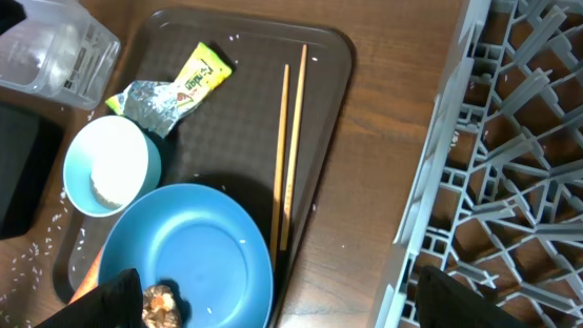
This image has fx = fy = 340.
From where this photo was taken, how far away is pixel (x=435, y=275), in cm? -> Approximately 8.6cm
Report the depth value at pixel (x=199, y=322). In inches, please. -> Approximately 14.7in
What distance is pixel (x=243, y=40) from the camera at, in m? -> Approximately 0.432m
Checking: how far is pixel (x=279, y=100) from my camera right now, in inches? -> Approximately 15.9in
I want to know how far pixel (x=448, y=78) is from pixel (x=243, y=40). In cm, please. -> Approximately 24.8cm
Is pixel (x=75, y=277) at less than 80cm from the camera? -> Yes
